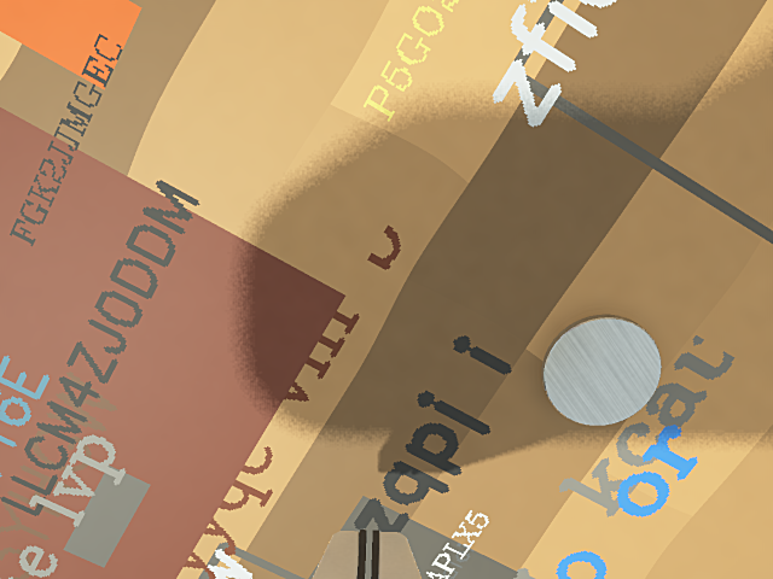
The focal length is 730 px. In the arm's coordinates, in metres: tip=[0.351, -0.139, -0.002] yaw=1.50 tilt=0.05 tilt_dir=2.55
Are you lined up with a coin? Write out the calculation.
Coin: at (600, 369)
Going straight down, the gripper lands at: (369, 486)
Offset right in the image ≈ 0.041 m
Offset up in the image ≈ 0.027 m
Image right, in the arm's axes = (cos(yaw), sin(yaw)) = (cos(1.50), sin(1.50)) = (0.071, 0.997)
Image up, in the arm's axes = (-sin(yaw), cos(yaw)) = (-0.997, 0.071)
Move = offset right × image right + offset up × image up = 0.041 × (0.071, 0.997) + 0.027 × (-0.997, 0.071) = (-0.024, 0.043) m
New position = tip + move = (0.351, -0.139) + (-0.024, 0.043) = (0.327, -0.096) m
Length of the move = √((-0.024)² + 0.043²) = 0.049 m
Lined up (within 0.02 m)? 0.049 ≥ 0.02, so no
